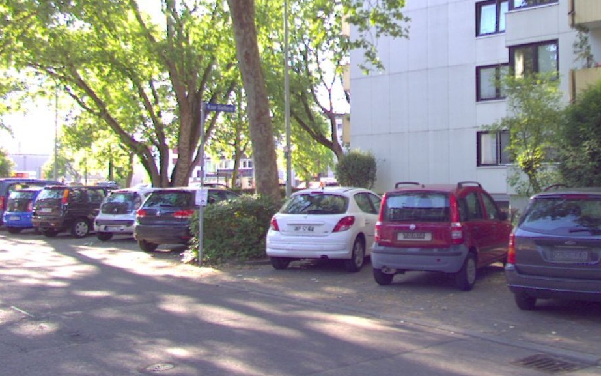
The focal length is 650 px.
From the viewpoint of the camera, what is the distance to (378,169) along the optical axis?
101ft

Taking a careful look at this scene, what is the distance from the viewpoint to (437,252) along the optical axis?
9114 millimetres

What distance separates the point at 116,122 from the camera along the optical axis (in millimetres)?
42865

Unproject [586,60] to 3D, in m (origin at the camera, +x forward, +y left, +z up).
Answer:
(20.90, -9.70, 4.22)

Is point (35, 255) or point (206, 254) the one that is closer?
point (206, 254)

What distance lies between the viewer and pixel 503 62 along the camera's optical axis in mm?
26264

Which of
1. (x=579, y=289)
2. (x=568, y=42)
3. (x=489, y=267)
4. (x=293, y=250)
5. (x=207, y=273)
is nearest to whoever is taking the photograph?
(x=579, y=289)

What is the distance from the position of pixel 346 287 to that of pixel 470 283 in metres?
2.66

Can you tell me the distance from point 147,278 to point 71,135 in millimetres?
51031

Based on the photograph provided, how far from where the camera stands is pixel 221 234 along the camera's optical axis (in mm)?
13198

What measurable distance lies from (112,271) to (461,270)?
26.9ft

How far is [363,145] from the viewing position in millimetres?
31588

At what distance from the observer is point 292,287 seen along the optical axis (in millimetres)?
11302

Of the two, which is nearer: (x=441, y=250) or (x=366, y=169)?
(x=441, y=250)

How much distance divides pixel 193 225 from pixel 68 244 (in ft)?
27.0

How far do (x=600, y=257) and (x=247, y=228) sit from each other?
8.19m

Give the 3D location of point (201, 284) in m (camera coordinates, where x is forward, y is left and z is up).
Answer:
(11.95, 1.71, -1.66)

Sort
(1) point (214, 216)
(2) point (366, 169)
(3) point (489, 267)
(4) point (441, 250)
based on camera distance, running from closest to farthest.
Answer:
(4) point (441, 250)
(3) point (489, 267)
(1) point (214, 216)
(2) point (366, 169)

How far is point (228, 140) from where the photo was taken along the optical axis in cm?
6061

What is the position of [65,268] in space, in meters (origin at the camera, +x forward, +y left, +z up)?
(15.18, 5.09, -1.70)

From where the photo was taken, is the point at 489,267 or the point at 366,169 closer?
the point at 489,267

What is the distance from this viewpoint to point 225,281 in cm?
1205

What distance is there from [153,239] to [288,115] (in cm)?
803
